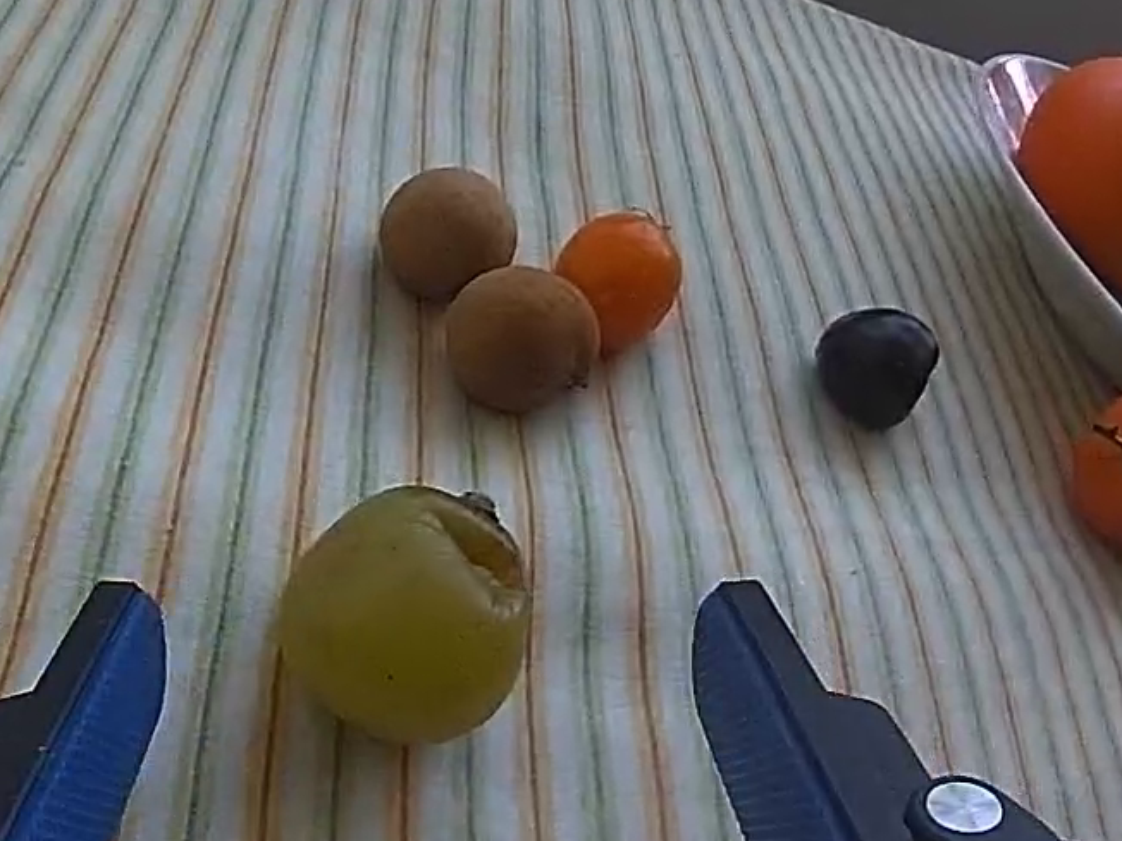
(1) Of the yellow-green fruit at (408, 609) or the dark fruit at (876, 360), which would a left-moving sweep hit last? Format: JSON
Solution: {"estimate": "the yellow-green fruit"}
(2) To swap the places of the dark fruit at (876, 360) and the yellow-green fruit at (408, 609), which way in the image must the dark fruit at (876, 360) move, right or left? Format: JSON
Solution: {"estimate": "left"}
(3) First claim: the dark fruit at (876, 360) is not nearer the camera than the yellow-green fruit at (408, 609). Second claim: the yellow-green fruit at (408, 609) is not nearer the camera than the dark fruit at (876, 360). Which is mistaken, the first claim or the second claim? Format: JSON
Solution: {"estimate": "the second claim"}
